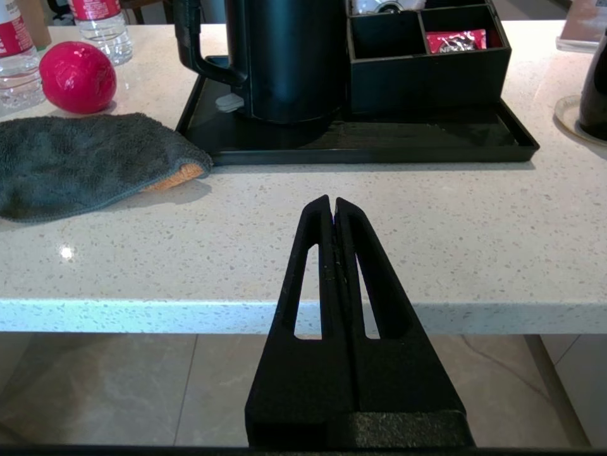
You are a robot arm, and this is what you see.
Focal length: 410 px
What's the camera depth reading for pixel (265, 99)?
[A] 44.7 centimetres [B] 103.1 centimetres [C] 67.9 centimetres [D] 29.4 centimetres
Answer: [A]
Which is closest to the camera between pixel (47, 371) and pixel (520, 53)?
[A] pixel (47, 371) [B] pixel (520, 53)
Answer: [B]
quick q: pixel (291, 61) farther from cam than pixel (80, 296)?
[A] No [B] Yes
Answer: [B]
What is the true 3D distance from pixel (265, 99) to pixel (520, 53)?
[A] 67.8 centimetres [B] 40.9 centimetres
Answer: [B]
